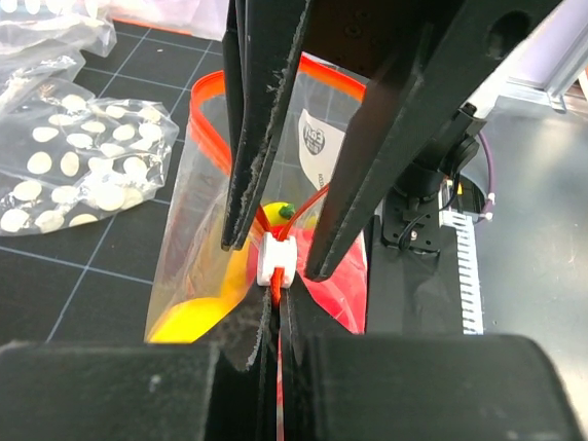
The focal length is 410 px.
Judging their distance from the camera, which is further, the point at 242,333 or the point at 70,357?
the point at 242,333

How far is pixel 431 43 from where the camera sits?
0.093 m

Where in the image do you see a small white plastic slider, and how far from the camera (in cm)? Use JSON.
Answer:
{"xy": [278, 260], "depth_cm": 12.0}

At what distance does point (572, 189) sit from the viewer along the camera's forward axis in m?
0.580

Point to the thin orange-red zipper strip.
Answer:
(196, 112)

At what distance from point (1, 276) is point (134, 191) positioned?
0.158 m

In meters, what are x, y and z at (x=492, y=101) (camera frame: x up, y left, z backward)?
(0.119, -0.198, -0.403)

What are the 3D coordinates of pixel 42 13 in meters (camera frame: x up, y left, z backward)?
(0.292, 0.355, -0.563)

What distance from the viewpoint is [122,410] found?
30 millimetres

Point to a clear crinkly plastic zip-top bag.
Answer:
(199,205)

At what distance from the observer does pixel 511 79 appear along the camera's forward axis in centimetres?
71.4

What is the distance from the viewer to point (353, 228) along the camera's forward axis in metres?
0.114

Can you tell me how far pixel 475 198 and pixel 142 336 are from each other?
446 mm

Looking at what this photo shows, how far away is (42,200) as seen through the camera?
1.495 ft

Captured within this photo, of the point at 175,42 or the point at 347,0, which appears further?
the point at 175,42

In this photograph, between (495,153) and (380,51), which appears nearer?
(380,51)

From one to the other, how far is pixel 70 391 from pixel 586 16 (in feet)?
2.676

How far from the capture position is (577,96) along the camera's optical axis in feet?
2.352

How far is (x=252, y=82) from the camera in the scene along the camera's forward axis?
0.314 ft

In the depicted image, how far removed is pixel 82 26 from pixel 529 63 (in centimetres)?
70.6
